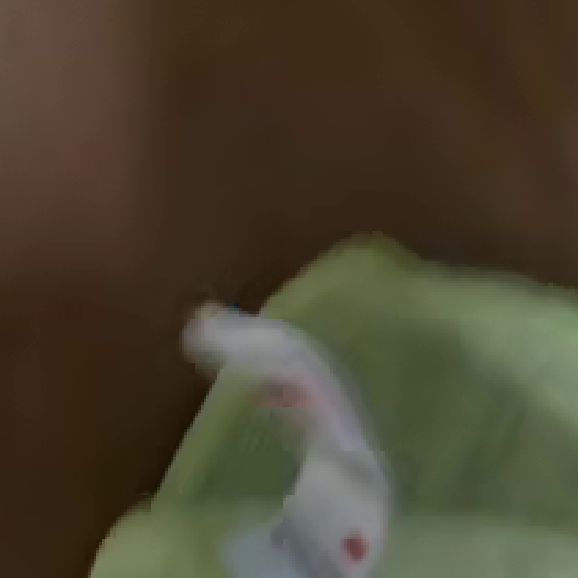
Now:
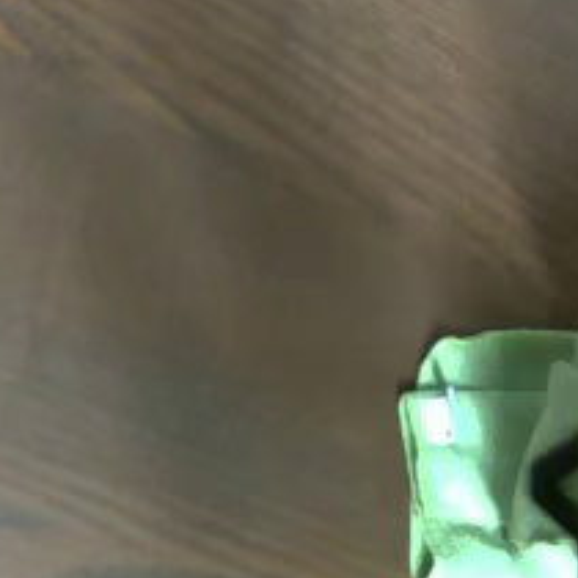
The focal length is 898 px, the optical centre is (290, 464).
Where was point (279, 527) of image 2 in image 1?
out of view
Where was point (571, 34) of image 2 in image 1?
out of view
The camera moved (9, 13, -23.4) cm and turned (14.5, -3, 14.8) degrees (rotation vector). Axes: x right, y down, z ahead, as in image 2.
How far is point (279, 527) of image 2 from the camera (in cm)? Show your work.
Same point in image 1: out of view, so can't triangulate
Depth by eye ≈ 39.9 cm
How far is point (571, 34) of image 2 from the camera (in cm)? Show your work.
Same point in image 1: out of view, so can't triangulate
Depth by eye ≈ 47.7 cm
